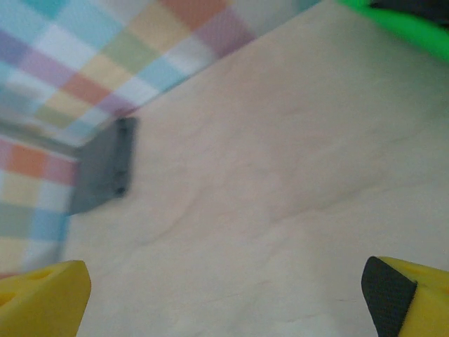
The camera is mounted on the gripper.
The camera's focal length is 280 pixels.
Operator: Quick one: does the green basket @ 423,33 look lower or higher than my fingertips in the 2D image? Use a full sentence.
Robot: The green basket @ 423,33 is higher in the 2D image.
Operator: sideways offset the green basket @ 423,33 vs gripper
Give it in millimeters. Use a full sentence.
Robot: The left/right displacement of the green basket @ 423,33 relative to the tool tip is 177mm to the right.
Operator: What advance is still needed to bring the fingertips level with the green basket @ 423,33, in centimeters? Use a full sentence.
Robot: Only counting the approach direction, the green basket @ 423,33 is forward of the fingertip plane by 20.4cm.
